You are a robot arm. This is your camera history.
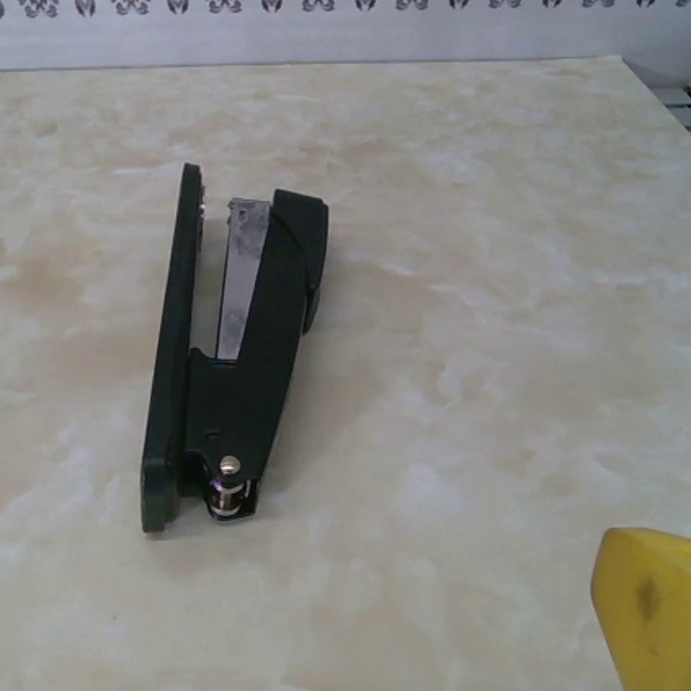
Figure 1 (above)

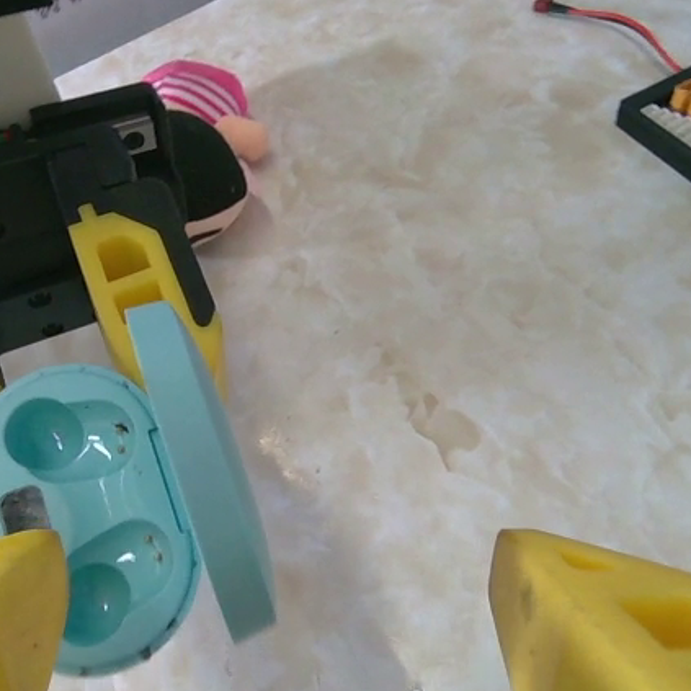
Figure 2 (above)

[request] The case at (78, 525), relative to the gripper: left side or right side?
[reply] left
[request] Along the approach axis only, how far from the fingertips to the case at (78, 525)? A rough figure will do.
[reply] 23 mm
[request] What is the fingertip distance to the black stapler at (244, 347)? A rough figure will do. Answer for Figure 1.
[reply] 121 mm
